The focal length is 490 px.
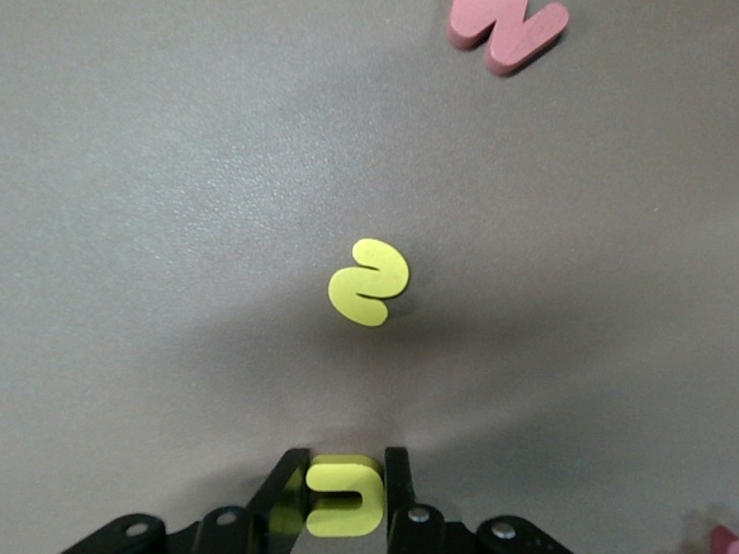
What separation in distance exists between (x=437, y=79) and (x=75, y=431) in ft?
0.512

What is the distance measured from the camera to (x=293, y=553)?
15.6cm

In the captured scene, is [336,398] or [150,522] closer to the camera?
[150,522]

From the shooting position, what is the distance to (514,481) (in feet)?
0.515

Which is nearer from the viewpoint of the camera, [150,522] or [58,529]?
[150,522]

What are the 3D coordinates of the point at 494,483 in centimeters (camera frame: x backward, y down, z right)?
(-15.7, 6.7, 4.1)

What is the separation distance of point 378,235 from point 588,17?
92 millimetres

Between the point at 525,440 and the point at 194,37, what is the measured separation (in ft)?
0.529

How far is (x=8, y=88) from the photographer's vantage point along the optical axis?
146 millimetres

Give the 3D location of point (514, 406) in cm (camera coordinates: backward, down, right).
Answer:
(-15.6, 4.1, 4.6)

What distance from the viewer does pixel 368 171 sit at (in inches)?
5.94

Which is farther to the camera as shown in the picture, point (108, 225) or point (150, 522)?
point (108, 225)

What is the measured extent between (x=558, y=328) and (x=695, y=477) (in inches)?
2.73

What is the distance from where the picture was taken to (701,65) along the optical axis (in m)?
0.153

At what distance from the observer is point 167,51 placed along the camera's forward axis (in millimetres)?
147

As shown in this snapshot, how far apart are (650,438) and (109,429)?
0.174 m

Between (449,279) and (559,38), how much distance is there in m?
0.081

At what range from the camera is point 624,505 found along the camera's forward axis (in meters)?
0.158

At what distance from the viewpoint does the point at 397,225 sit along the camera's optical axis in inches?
5.98

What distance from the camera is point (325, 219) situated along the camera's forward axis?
0.151 metres

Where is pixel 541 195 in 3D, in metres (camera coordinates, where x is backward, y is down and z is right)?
(-0.153, -0.025, 0.054)
